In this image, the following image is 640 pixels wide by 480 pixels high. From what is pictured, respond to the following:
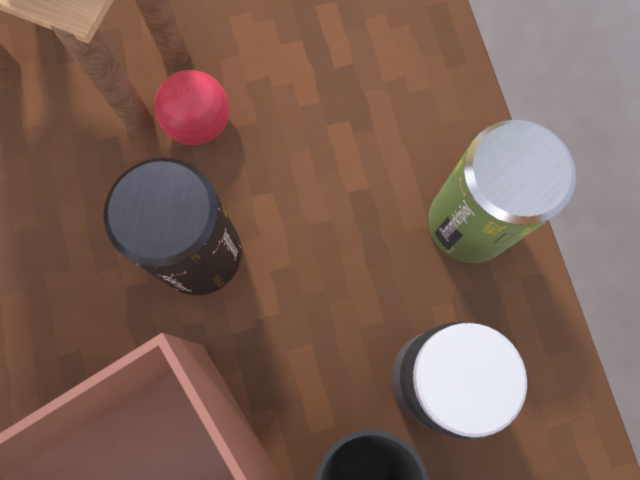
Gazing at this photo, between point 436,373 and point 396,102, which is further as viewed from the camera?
point 396,102

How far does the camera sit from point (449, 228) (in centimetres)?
40.4

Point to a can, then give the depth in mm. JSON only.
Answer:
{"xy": [501, 191], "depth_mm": 337}

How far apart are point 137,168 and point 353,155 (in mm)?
191

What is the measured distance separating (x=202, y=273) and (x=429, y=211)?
0.185 meters

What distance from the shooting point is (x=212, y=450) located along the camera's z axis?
1.359ft

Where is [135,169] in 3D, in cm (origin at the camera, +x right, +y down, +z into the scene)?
(-10.7, -4.1, 33.8)

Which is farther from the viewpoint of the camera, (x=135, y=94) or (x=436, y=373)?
(x=135, y=94)

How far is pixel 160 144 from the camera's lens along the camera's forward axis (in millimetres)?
472

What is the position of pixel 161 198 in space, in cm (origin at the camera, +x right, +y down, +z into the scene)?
(-9.1, -2.4, 33.4)

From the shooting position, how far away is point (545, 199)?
0.336m

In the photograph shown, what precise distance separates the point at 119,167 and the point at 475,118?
0.963 ft

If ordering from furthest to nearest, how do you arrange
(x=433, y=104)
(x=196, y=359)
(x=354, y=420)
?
1. (x=433, y=104)
2. (x=354, y=420)
3. (x=196, y=359)

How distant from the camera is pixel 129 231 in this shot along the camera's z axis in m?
0.329

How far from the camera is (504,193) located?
0.336 m

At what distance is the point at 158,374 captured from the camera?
40.1 centimetres

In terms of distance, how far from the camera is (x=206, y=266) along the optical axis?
14.42 inches

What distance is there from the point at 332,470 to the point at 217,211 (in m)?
0.205
